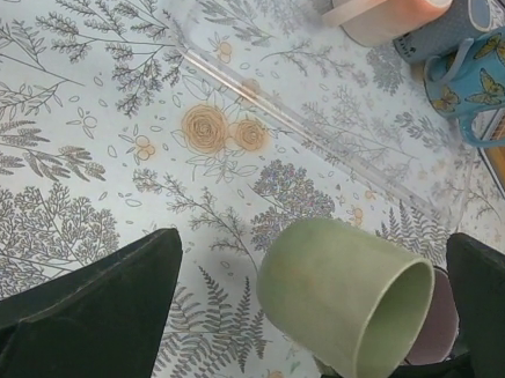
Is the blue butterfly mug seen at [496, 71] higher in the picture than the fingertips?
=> yes
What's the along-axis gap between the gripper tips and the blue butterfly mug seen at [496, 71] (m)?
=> 0.311 m
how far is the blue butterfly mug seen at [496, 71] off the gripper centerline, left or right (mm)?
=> right: 185 mm
